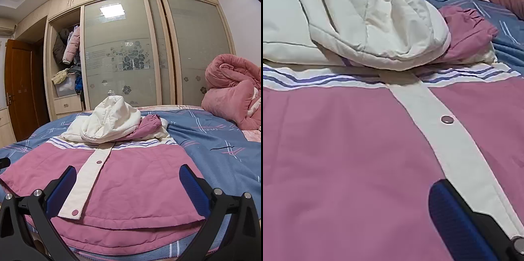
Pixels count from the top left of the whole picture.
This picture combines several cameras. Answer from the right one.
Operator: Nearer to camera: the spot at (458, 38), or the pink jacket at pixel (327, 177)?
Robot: the pink jacket at pixel (327, 177)
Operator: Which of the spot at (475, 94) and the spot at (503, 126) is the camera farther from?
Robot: the spot at (475, 94)
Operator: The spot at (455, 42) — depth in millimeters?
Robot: around 471 millimeters
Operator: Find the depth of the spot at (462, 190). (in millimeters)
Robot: around 270 millimeters
